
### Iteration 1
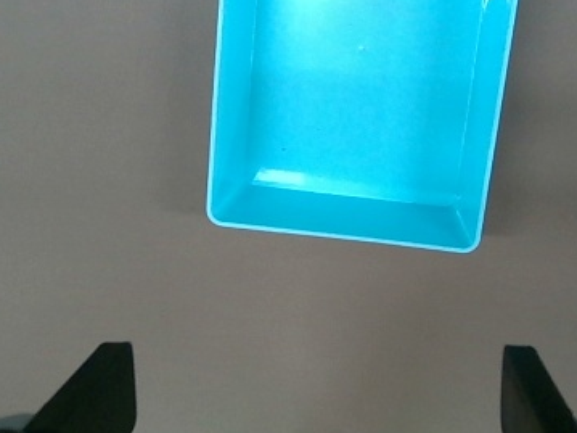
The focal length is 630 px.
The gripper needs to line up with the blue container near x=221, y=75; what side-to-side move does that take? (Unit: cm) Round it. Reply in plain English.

11 cm left, roughly.

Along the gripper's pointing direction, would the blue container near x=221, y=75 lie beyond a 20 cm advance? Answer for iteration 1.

Yes


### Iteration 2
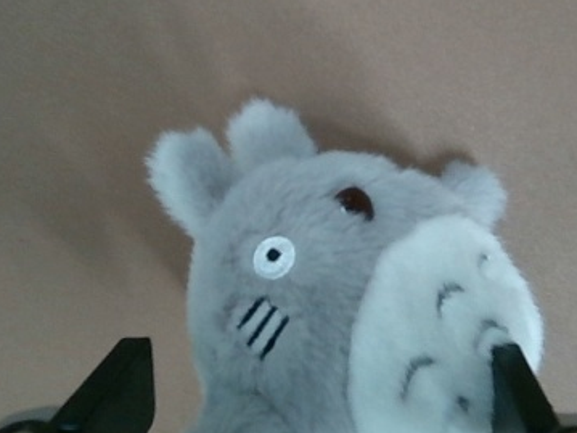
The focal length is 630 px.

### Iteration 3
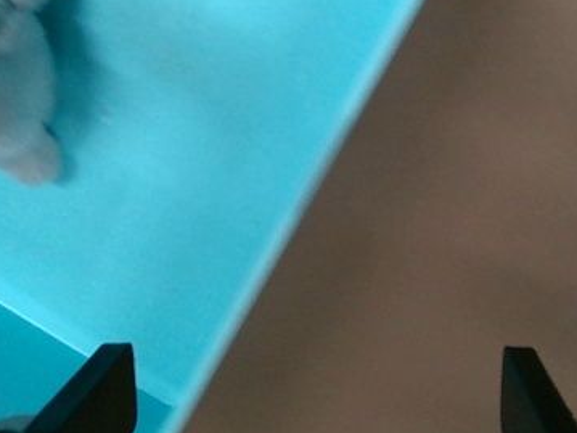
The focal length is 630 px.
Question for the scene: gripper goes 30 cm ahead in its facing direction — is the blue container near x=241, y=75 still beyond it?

No

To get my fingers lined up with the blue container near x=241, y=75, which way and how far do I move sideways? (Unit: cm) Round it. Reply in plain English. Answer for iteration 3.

Maybe 5 cm left.


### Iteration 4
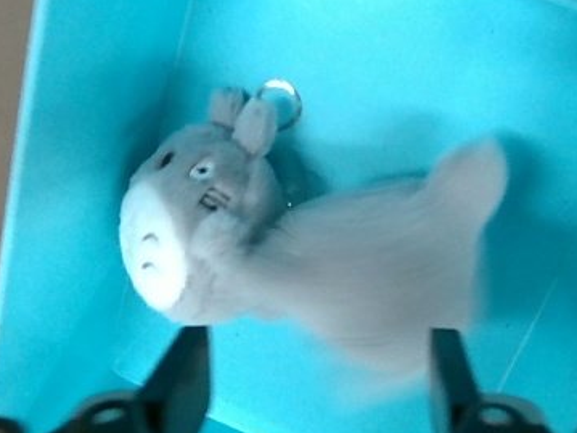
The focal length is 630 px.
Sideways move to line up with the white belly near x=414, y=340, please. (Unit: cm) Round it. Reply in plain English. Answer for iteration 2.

Roughly 2 cm right for the white belly near x=414, y=340.


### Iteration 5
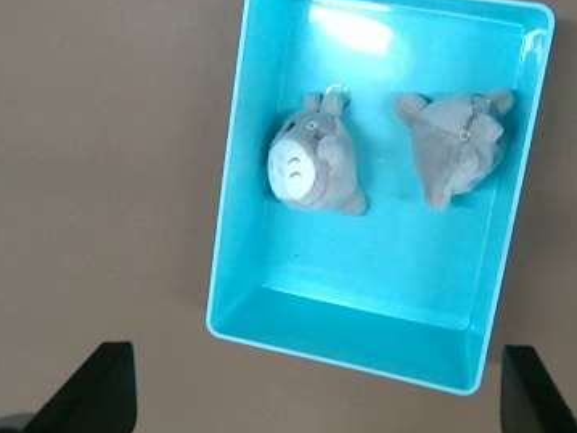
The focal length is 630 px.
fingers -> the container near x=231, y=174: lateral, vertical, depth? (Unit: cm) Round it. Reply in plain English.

Roughly 10 cm left, 0 cm up and 37 cm forward.

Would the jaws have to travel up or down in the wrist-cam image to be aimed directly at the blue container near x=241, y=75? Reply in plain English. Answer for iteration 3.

Shift up.

